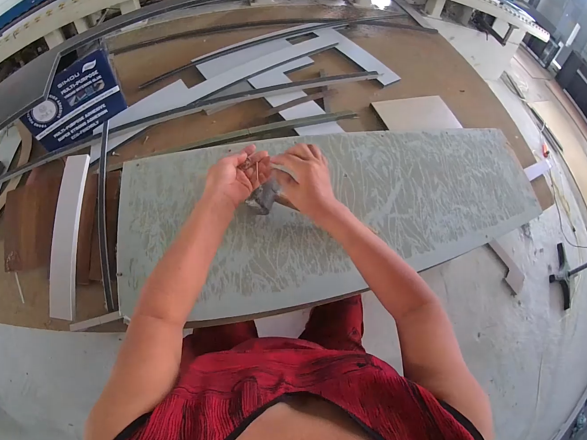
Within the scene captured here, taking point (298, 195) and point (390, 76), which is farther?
point (390, 76)

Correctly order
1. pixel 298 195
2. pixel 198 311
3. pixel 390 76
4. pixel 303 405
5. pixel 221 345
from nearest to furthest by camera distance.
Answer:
1. pixel 303 405
2. pixel 298 195
3. pixel 198 311
4. pixel 221 345
5. pixel 390 76

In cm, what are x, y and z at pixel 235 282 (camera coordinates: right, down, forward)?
(-10.2, 11.3, 46.9)

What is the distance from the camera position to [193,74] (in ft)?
2.322

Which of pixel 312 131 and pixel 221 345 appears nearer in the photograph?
pixel 221 345

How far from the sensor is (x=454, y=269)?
48.53 inches

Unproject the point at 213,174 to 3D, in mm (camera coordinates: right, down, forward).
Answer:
(-119, -66, 391)

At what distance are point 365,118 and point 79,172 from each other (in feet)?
2.518

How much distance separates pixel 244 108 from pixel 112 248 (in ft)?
1.634

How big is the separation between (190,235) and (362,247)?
0.239 meters

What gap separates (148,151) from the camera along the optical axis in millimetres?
622

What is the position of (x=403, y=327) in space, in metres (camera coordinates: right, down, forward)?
(0.155, 0.154, 0.341)

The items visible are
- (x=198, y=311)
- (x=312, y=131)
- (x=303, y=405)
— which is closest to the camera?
(x=303, y=405)

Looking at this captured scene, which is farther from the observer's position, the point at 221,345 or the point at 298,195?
the point at 221,345

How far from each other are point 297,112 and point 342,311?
20.08 inches

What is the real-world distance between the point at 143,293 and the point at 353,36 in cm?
114.7

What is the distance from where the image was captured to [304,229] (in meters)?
0.530

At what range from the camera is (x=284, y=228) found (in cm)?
52.5

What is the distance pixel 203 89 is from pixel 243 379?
71.7cm

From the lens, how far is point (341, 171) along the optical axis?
0.594m

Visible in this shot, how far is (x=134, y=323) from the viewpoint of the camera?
28.7 centimetres

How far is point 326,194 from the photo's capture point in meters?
0.397

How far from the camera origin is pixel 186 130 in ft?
2.143
